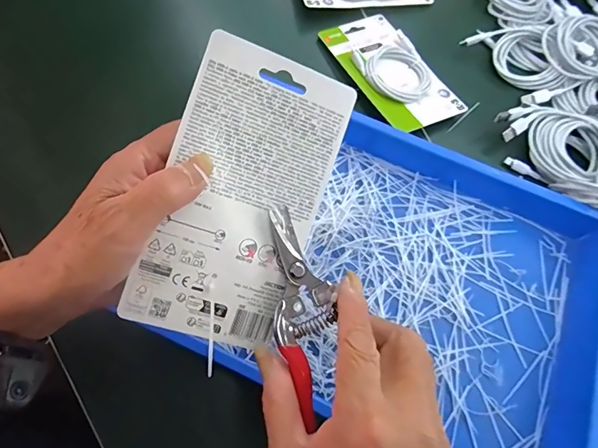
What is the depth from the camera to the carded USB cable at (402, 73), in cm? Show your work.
Edges: (347, 22), (434, 124)
True size across the line of sight: about 15.9 cm
Size in the image = sqrt((434 - 347)^2 + (124 - 22)^2) = 134 px
Focal length: about 420 px
Depth = focal length * true size / size in the image = 420 * 15.9 / 134 = 49.8 cm
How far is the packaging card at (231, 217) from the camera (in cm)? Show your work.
Edges: (286, 58), (190, 335)
True size across the line of sight: about 18.1 cm
Size in the image = sqrt((286 - 190)^2 + (335 - 58)^2) = 293 px
Depth = focal length * true size / size in the image = 420 * 18.1 / 293 = 25.9 cm
